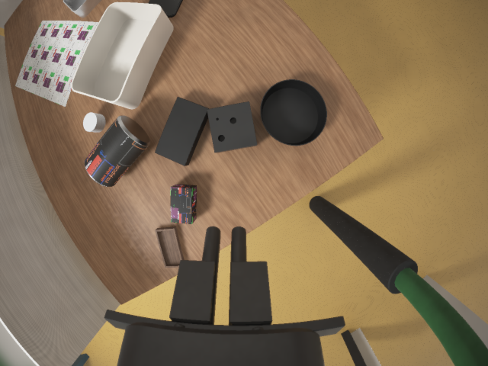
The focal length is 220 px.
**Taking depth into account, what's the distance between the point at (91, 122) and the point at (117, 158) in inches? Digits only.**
4.7

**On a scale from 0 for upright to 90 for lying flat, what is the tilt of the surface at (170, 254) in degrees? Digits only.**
90

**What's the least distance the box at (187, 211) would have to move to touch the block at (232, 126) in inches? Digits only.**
2.7

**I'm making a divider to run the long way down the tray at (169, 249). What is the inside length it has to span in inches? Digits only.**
2.9

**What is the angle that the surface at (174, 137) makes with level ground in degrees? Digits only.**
0

